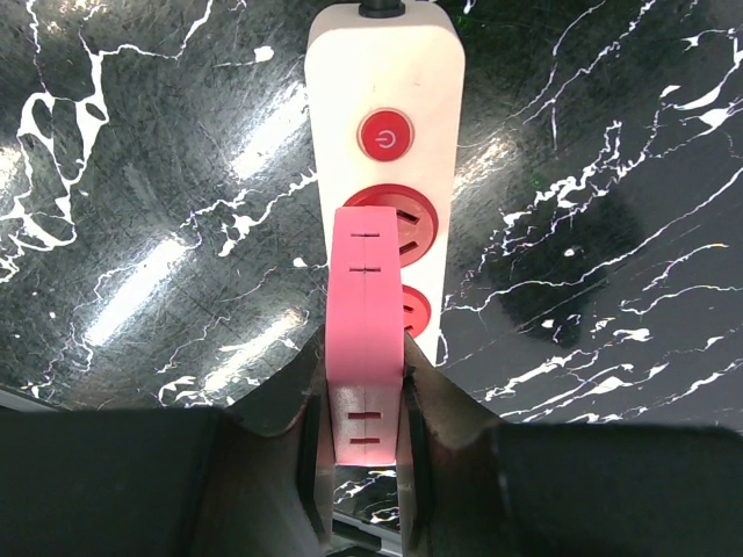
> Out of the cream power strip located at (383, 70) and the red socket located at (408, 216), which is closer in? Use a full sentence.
Of the two, the cream power strip located at (383, 70) and the red socket located at (408, 216), the one nearest the camera is the cream power strip.
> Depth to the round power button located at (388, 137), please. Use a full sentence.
The round power button located at (388, 137) appears at a camera distance of 5.5 inches.
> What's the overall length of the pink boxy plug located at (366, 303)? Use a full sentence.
The estimate for the length of the pink boxy plug located at (366, 303) is 2.6 inches.
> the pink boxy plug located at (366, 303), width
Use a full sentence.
From the image, the width of the pink boxy plug located at (366, 303) is estimated at 0.6 inches.
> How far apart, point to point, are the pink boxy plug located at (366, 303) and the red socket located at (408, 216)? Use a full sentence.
The estimated distance from the red socket located at (408, 216) to the pink boxy plug located at (366, 303) is 2.6 inches.
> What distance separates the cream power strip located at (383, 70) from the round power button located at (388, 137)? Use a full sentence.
distance from the cream power strip located at (383, 70) to the round power button located at (388, 137) is roughly 0.8 inches
